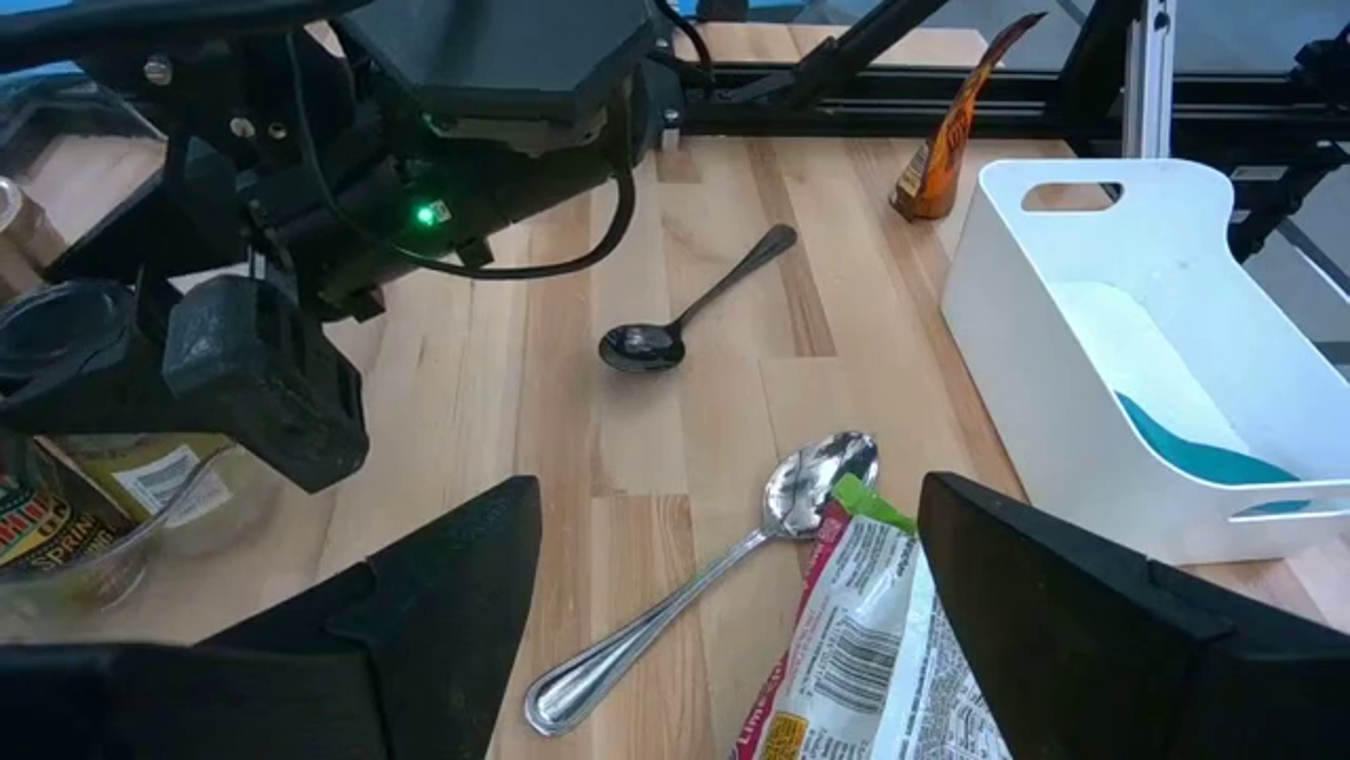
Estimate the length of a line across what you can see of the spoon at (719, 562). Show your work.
Real size ≈ 18.0 cm
Opposite edges: (528, 722), (870, 437)
Size in pixels = √((870 − 528)² + (722 − 437)²) = 445 px
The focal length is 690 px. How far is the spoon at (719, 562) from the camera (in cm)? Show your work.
Distance from the camera = focal length × real size ÷ size in pixels = 690 × 18.0 ÷ 445 = 27.9 cm
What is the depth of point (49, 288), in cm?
21.7
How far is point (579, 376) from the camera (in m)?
0.348
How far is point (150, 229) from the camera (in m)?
0.237
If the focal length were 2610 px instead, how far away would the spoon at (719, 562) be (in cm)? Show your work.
Distance from the camera = focal length × real size ÷ size in pixels = 2610 × 18.0 ÷ 445 = 105.6 cm
